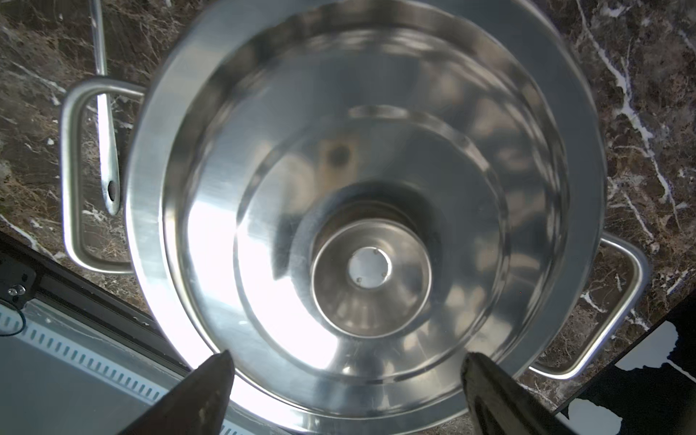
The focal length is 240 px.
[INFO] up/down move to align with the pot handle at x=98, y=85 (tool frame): 3.6 in up.
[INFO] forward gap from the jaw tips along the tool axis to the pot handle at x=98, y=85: 2.4 in.
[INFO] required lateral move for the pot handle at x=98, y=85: Left.
